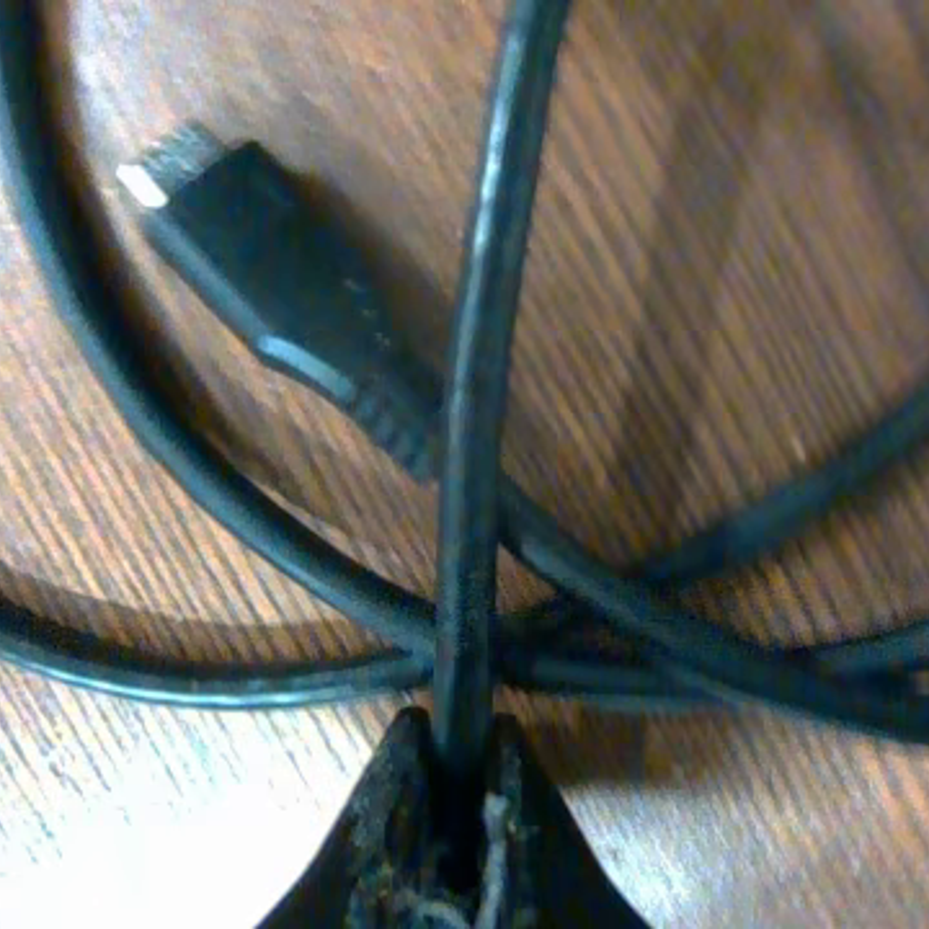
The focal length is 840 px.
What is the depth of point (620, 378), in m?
0.09
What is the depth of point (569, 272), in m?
0.09
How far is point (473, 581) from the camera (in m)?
0.09
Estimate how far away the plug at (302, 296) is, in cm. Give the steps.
True size ≈ 1.6 cm
Edge pixels: (250, 346), (353, 248)
Size in pixels = √((353 − 250)² + (346 − 248)²) = 142 px
Distance = focal length × true size ÷ size in pixels = 840 × 1.6 ÷ 142 = 9.5 cm
